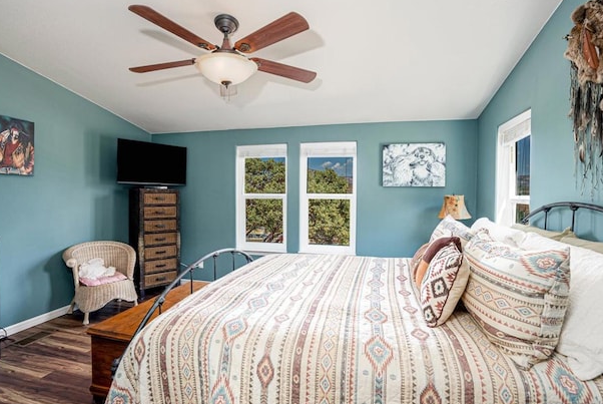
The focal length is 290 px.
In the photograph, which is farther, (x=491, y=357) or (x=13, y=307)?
(x=13, y=307)

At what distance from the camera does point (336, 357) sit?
1.06 metres

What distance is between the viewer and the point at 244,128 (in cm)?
399

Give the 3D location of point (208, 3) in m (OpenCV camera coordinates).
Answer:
(-0.60, -1.30, 1.89)

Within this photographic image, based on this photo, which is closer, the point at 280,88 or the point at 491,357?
the point at 491,357

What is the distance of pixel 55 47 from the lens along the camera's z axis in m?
2.53

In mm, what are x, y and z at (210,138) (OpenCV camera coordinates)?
(-1288, -902, 4125)

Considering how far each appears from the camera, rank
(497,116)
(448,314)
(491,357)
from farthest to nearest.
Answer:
(497,116), (448,314), (491,357)

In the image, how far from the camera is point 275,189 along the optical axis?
406 centimetres

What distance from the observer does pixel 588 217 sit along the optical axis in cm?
149

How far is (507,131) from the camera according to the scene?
8.61ft

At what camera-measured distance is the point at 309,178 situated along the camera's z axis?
392cm

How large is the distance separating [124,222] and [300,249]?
8.06 ft

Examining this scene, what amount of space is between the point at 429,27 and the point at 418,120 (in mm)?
1525

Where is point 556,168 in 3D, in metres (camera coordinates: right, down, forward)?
(1.61, -0.21, 1.79)

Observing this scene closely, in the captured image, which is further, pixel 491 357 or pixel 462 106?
pixel 462 106

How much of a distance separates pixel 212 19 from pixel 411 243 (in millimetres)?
3043

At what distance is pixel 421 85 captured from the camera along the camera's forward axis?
2.77 metres

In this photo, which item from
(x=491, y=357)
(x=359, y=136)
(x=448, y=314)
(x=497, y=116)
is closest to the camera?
(x=491, y=357)

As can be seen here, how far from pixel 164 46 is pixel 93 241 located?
2.58 metres

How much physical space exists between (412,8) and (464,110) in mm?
1704

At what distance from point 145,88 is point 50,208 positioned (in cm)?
163

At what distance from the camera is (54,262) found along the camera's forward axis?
316 cm
